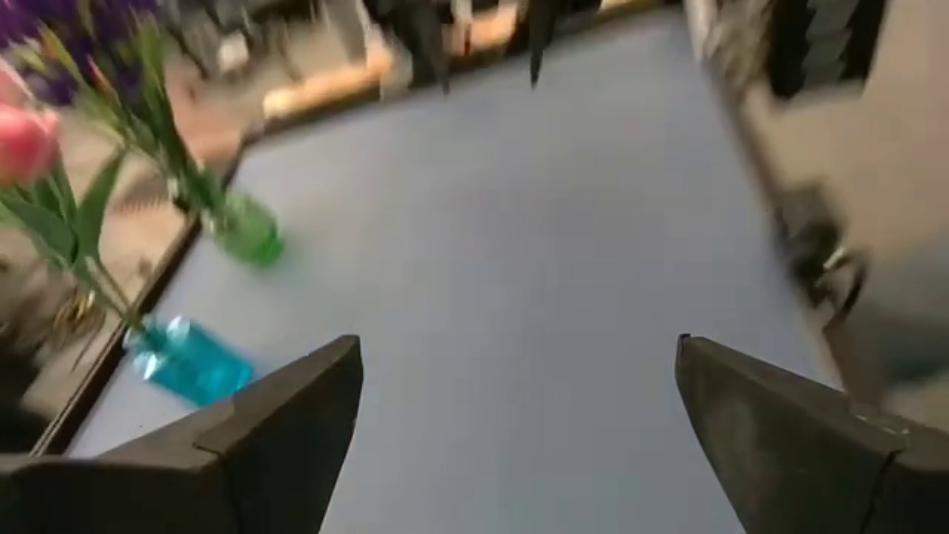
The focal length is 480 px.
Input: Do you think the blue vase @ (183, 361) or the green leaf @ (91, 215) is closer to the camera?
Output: The green leaf, by the look of it.
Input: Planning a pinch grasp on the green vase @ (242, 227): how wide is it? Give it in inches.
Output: 3.3 inches, roughly.
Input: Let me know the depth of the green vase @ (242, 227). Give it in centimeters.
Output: Roughly 56.2 centimeters from the viewpoint.
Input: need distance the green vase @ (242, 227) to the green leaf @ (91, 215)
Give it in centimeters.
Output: Looks like 23.9 centimeters.
